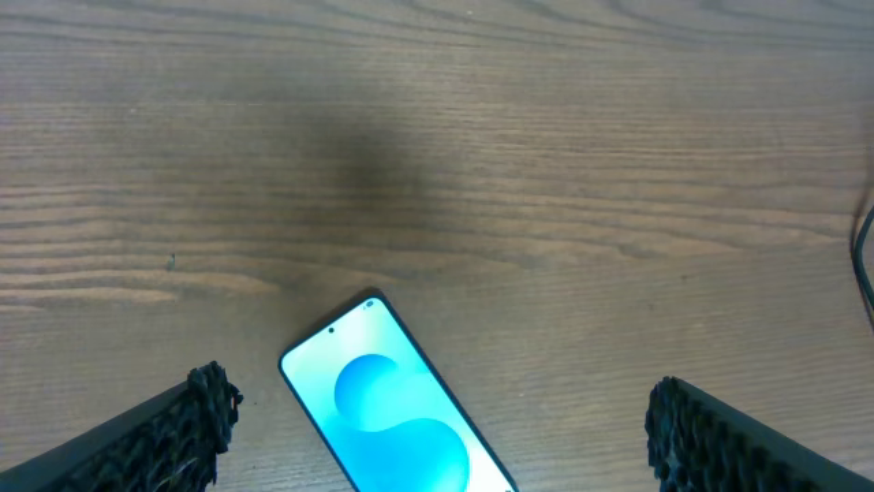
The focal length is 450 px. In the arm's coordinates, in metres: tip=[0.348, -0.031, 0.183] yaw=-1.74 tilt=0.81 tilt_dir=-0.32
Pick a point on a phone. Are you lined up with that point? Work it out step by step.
Phone: at (404, 442)
Going straight down, the gripper lands at: (390, 404)
Error right in the picture ≈ 0.010 m
Error up in the picture ≈ -0.021 m
Picture right, in the arm's axes = (cos(yaw), sin(yaw)) = (cos(-1.74), sin(-1.74)) = (-0.168, -0.986)
Picture up, in the arm's axes = (-sin(yaw), cos(yaw)) = (0.986, -0.168)
Move = error right × picture right + error up × picture up = 0.010 × (-0.168, -0.986) + (-0.021) × (0.986, -0.168) = (-0.022, -0.006) m
New position = tip + move = (0.348, -0.031) + (-0.022, -0.006) = (0.326, -0.037) m
Length of the move = √((-0.022)² + (-0.006)²) = 0.023 m
Lined up (within 0.02 m)? 0.023 ≥ 0.02, so no
